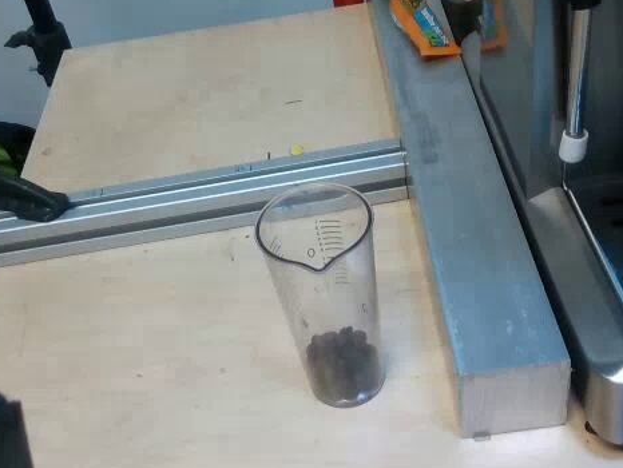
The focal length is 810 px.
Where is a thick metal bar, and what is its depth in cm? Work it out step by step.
Location: (225, 198)
Edge pixels: (144, 182), (153, 239)
Span in pixels = sqrt((153 - 144)^2 + (239 - 182)^2) = 58 px
Physical span: about 3.7 cm
Depth = focal length * physical span / span in pixels = 810 * 3.7 / 58 = 51.7 cm
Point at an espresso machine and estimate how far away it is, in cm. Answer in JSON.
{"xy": [614, 86], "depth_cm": 39.5}
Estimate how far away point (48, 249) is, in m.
0.530
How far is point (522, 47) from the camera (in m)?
0.414
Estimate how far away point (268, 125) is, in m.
0.608
